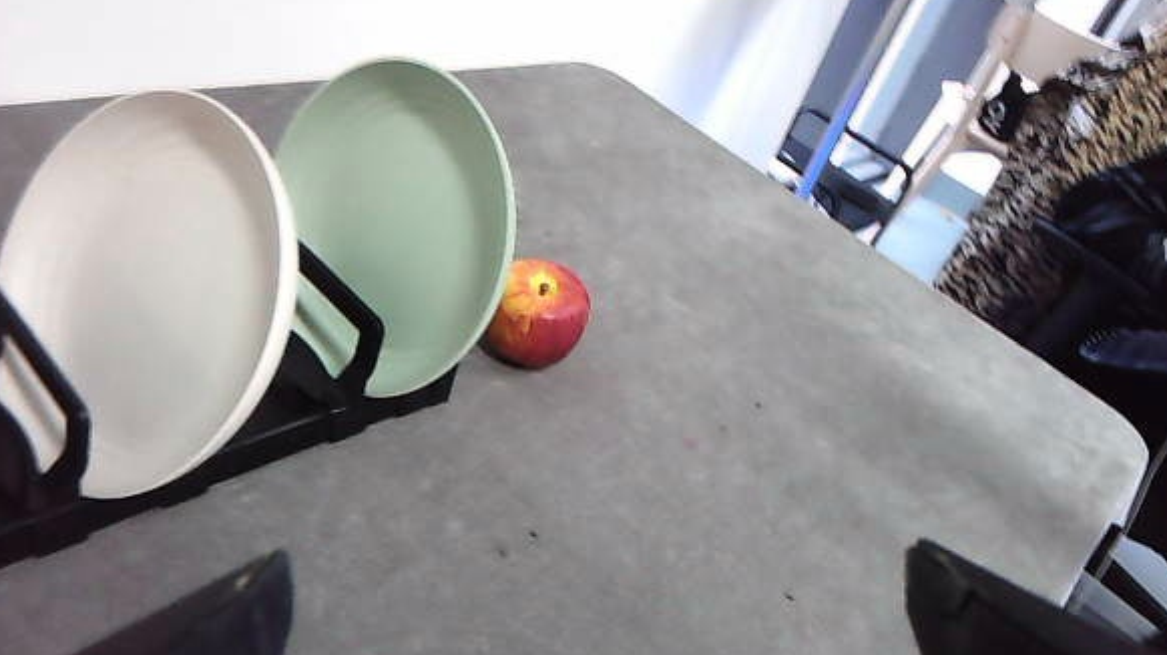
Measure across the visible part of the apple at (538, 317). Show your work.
Physical size ≈ 7.4 cm
Edges: (521, 365), (559, 265)
Apparent size = √((559 - 521)² + (365 - 265)²) = 107 px
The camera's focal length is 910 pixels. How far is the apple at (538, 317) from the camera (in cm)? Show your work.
Depth = focal length · physical size / apparent size = 910 · 7.4 / 107 = 62.9 cm
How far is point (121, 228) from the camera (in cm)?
47.7
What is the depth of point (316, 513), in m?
0.497
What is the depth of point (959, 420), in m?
0.792
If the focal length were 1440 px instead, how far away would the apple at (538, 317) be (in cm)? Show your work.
Depth = focal length · physical size / apparent size = 1440 · 7.4 / 107 = 99.6 cm
